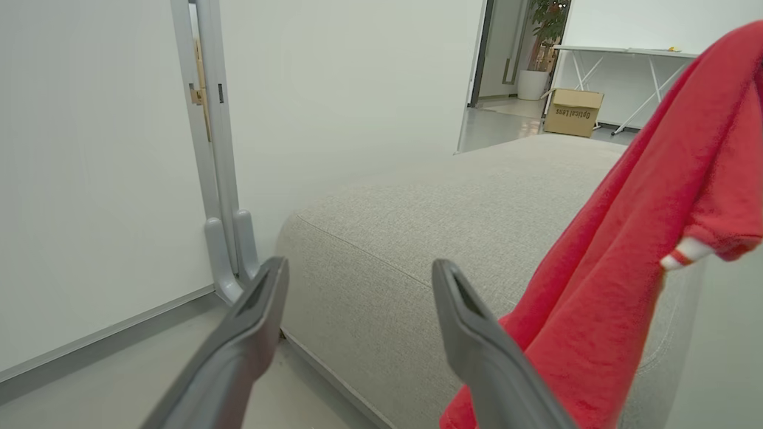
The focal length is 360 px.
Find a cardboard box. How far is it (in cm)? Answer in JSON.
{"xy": [573, 107], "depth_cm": 291.3}
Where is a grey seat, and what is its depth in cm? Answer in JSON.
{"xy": [478, 208], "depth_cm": 52.6}
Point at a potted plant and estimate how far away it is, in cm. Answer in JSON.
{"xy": [534, 77], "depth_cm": 460.9}
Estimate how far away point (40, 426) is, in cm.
57.4
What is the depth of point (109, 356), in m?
0.715
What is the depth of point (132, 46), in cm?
55.8
